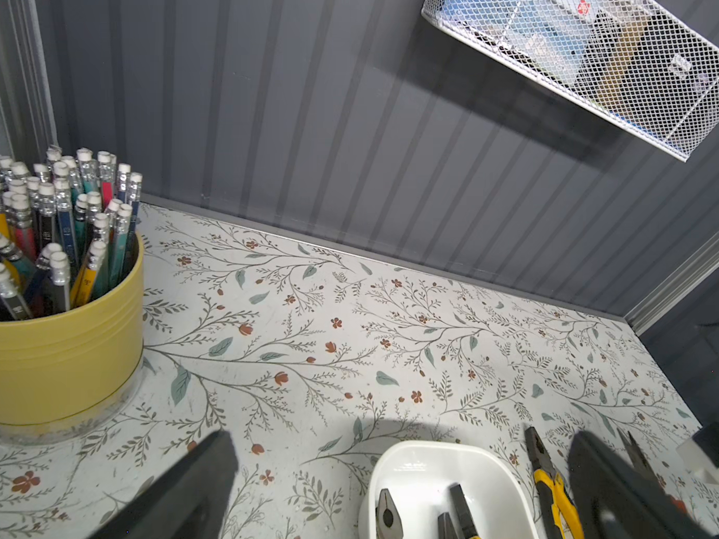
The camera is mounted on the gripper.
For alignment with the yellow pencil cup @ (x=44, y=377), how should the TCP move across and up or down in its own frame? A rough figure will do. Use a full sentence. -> To center the yellow pencil cup @ (x=44, y=377) on the tool axis, the gripper moves 23 centimeters to the left and 8 centimeters down.
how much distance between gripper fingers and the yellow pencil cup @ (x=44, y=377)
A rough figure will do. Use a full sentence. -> The separation between the fingertips and the yellow pencil cup @ (x=44, y=377) measures 27 centimeters.
